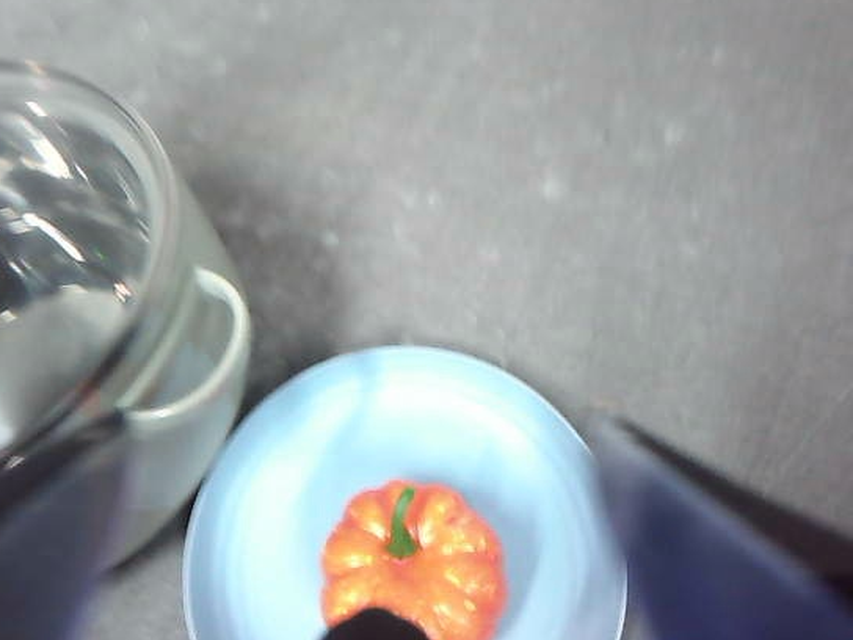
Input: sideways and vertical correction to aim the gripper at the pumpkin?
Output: 20 mm right / 135 mm down
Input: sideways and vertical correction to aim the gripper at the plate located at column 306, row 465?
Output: 29 mm left / 146 mm down
